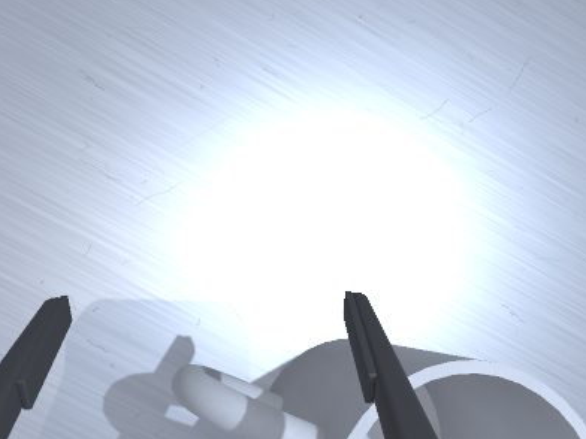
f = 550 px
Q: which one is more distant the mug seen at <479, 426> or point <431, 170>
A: Point <431, 170>.
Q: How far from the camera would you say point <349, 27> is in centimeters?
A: Approx. 22.9cm.
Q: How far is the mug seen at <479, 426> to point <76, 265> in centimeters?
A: Approx. 14.4cm.
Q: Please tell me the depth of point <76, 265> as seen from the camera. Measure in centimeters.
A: Approx. 19.0cm.
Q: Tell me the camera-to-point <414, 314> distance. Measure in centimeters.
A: Approx. 21.8cm.
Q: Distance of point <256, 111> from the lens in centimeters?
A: Approx. 21.4cm.
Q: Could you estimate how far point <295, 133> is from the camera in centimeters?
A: Approx. 21.7cm.
